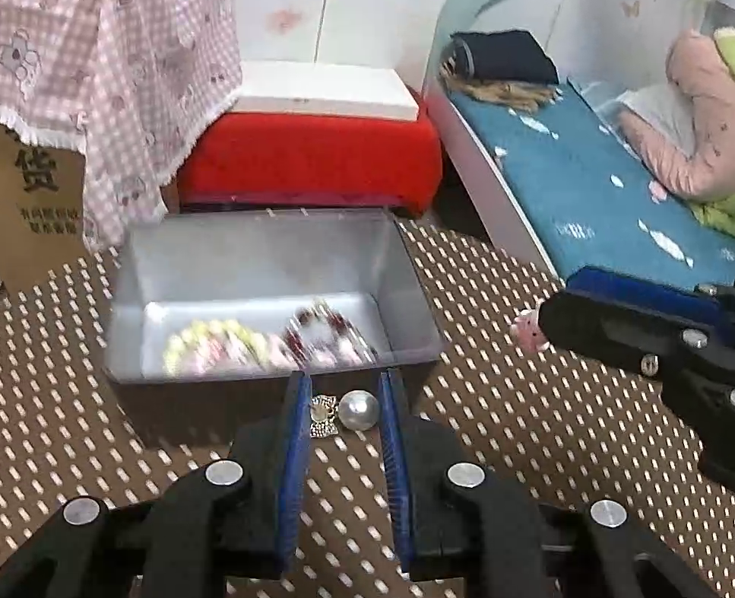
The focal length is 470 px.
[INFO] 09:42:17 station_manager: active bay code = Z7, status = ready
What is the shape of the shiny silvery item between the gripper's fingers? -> Round, like a ball
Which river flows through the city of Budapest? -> The Danube flows through Budapest.
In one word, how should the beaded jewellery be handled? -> Gently
If you stretched a string from the blue cover located at (575, 184) straight to the red bench located at (309, 154), how long would it be, in inches? -> approximately 28.4 inches
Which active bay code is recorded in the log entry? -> Bay code Z7
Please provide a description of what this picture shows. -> A robotic gripper is positioned near an open grey box containing beaded jewellery on a brown patterned surface, with a red-covered piece of furniture and a bed in the background.
Along the viewing direction, how far away is the surface at (651, 352), in inches? -> approximately 4.1 inches
